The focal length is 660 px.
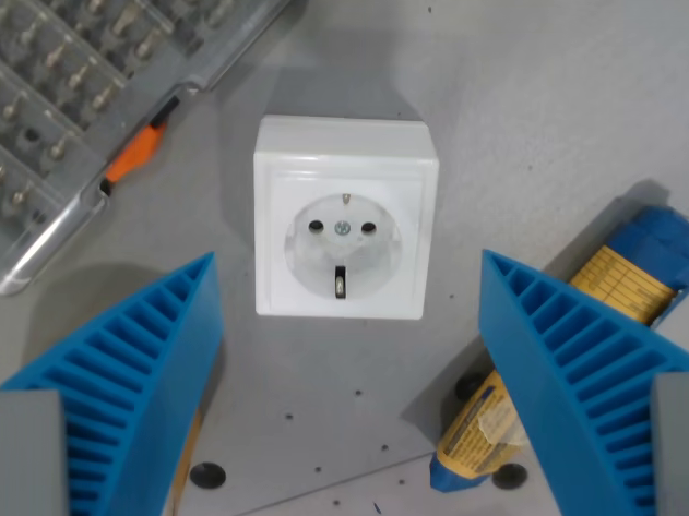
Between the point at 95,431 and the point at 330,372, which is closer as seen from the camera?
the point at 95,431

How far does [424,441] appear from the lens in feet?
1.07

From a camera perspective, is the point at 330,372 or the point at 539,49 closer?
the point at 539,49

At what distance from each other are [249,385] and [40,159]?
0.439ft

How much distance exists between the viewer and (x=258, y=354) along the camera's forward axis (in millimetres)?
301

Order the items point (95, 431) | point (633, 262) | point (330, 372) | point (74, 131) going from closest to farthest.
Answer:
point (95, 431) < point (74, 131) < point (633, 262) < point (330, 372)

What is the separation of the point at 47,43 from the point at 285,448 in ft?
0.68

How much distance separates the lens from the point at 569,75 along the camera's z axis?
0.817ft

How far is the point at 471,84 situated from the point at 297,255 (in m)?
0.09

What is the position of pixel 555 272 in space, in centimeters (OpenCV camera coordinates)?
(9.1, 0.6, 28.6)

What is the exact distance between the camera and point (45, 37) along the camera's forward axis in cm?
22.1

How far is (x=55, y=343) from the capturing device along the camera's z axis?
29.5cm

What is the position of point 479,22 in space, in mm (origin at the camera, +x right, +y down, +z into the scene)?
(49, -85, 240)

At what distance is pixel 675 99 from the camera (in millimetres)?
254

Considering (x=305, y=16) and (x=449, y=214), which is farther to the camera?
(x=449, y=214)

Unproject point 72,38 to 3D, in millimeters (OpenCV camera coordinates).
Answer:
(-90, -73, 221)

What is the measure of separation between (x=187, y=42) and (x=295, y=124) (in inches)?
1.80

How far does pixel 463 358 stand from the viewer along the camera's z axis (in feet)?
1.00

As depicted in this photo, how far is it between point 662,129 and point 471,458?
158mm

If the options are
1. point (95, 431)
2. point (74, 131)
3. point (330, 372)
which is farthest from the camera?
point (330, 372)

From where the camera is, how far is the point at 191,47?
0.738 ft

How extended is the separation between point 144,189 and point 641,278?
19.8 centimetres

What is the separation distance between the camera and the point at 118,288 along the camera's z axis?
0.931 ft
